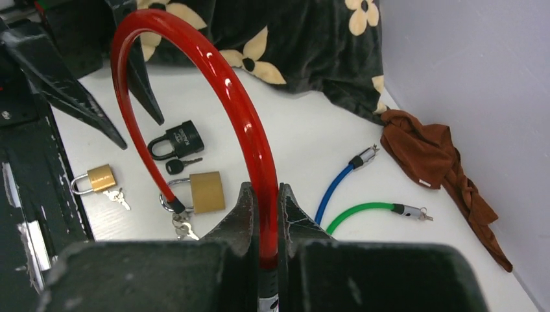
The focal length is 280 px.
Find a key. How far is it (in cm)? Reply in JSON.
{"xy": [176, 165], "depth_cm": 47.2}
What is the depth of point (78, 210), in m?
0.408
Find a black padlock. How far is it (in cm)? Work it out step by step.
Pixel: (182, 136)
Opposite edges: (168, 129), (180, 157)
Apparent size = √((180 - 168)² + (157 - 129)²) = 30 px
Physical size ≈ 5.3 cm
Distance = focal length · physical size / apparent size = 280 · 5.3 / 30 = 49.5 cm
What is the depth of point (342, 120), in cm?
63.4
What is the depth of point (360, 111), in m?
0.647
